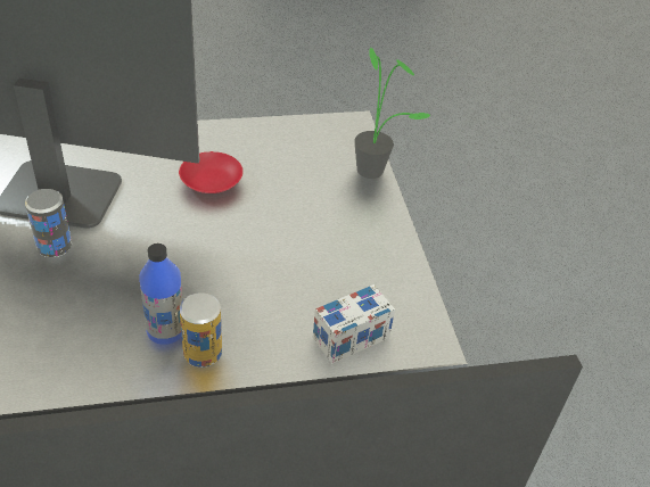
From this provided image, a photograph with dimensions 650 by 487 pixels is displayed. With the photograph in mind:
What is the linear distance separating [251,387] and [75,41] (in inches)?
26.15

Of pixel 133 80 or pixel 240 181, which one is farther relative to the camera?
pixel 240 181

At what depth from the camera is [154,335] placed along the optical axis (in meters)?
1.364

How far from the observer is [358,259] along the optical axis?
1.556 m

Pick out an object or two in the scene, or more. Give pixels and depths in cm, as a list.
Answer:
- can (200, 329): 127.4 cm
- monitor (73, 71): 140.7 cm
- bowl (212, 173): 170.6 cm

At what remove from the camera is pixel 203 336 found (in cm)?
128.6

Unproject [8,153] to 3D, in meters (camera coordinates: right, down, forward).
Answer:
(-0.686, -0.196, 1.715)

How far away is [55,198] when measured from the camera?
4.735 feet

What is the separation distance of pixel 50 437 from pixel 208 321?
396 mm

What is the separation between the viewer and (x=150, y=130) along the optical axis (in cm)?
147.4

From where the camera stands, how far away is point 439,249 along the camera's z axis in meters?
2.512

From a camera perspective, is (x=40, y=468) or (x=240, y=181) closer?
(x=40, y=468)

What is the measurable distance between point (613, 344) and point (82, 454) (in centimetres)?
174.2

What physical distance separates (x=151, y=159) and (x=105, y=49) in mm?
396

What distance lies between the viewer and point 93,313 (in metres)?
1.415

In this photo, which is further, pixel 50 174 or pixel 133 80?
pixel 50 174

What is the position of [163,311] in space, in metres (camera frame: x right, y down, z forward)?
(-0.268, 0.112, 1.316)

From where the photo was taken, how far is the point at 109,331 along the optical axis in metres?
1.389
